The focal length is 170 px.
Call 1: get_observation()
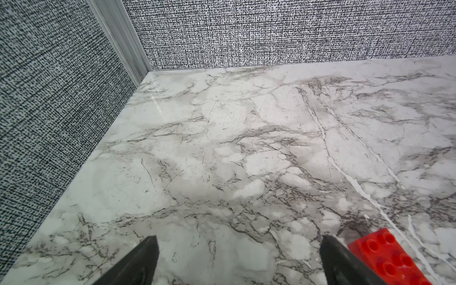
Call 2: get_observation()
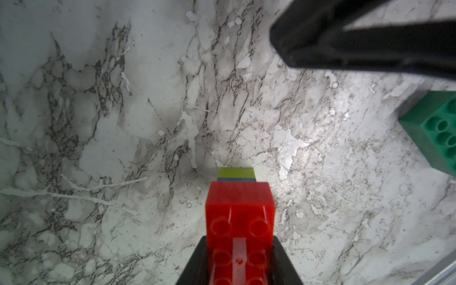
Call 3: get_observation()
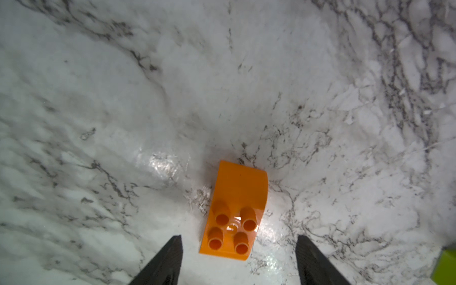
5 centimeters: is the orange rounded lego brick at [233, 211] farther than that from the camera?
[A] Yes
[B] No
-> A
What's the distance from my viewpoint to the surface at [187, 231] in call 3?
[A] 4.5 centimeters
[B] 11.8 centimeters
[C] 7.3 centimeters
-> B
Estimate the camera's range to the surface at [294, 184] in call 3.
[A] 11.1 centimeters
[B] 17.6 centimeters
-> A
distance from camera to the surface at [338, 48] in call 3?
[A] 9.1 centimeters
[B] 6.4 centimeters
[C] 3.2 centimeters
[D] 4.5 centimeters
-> A
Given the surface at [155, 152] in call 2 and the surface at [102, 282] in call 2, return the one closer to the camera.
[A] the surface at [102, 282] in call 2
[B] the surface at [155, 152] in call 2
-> B
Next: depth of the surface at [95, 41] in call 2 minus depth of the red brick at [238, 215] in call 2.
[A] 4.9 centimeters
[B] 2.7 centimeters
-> A
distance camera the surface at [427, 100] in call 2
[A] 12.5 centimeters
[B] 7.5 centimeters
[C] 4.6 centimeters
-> A
